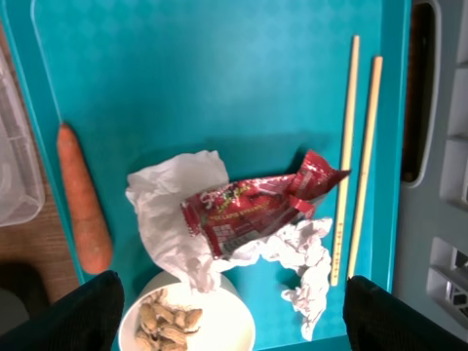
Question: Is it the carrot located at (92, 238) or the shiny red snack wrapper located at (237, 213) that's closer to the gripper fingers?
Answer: the shiny red snack wrapper

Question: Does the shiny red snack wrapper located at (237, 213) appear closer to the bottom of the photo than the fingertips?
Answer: no

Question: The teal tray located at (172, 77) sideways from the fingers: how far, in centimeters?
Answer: left: 5.0 cm

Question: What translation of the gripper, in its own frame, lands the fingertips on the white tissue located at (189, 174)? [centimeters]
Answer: left: 3.8 cm, then down: 4.3 cm, then forward: 16.9 cm

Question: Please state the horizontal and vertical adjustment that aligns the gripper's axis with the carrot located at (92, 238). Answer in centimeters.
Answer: left: 11.8 cm, then down: 8.9 cm

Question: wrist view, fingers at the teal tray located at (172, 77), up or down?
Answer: up

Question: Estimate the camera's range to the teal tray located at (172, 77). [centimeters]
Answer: 25.4 cm

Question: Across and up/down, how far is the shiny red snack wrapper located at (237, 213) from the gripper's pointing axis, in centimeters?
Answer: right: 0.2 cm, then down: 6.9 cm

